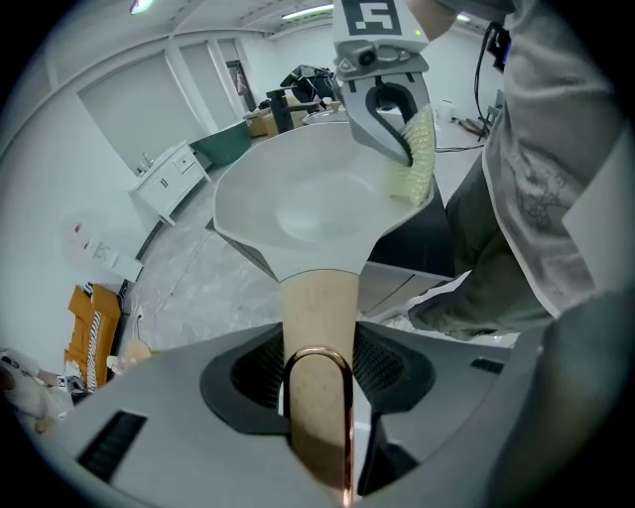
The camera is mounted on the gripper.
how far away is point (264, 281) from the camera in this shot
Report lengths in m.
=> About 1.105 metres
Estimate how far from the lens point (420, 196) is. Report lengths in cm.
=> About 14.7 centimetres
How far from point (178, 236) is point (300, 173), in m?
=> About 2.181 metres
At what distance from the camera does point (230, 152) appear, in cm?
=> About 220.3 centimetres
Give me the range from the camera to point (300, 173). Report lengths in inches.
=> About 11.8 inches
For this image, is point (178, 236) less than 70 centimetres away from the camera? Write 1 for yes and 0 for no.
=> 0
